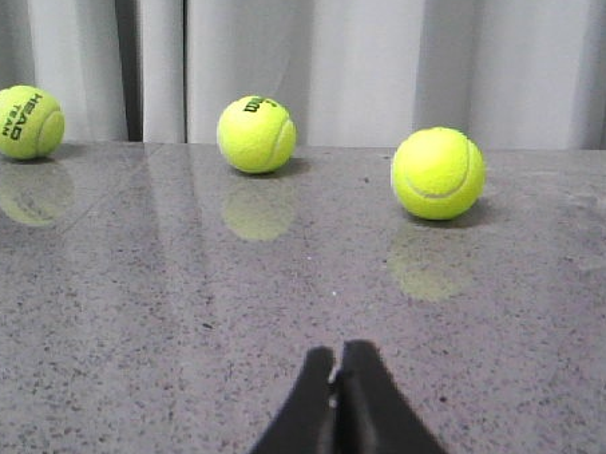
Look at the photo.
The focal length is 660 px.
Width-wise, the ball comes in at 6.7 centimeters.
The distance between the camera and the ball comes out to 45.6 centimeters.
